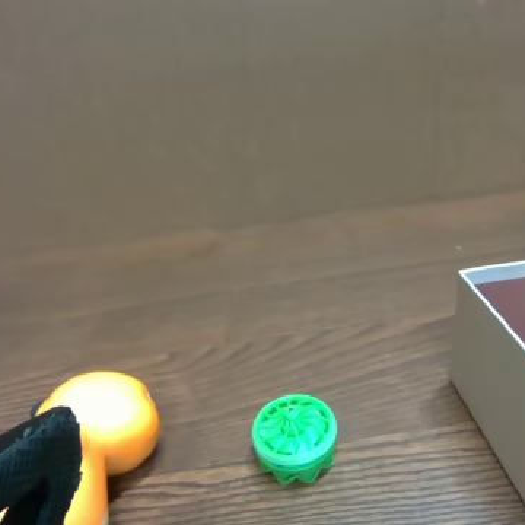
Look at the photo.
will need to grip the round green plastic spoked toy, how wide is it
Answer in cm. -> Approximately 5 cm
How far away from the viewer does the round green plastic spoked toy sit in cm? -> Approximately 29 cm
